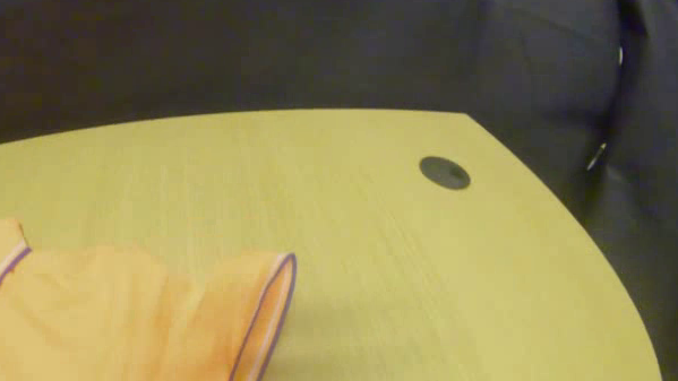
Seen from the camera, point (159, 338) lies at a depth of 0.169m.
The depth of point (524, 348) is 0.207m.
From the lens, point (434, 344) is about 0.202m away.
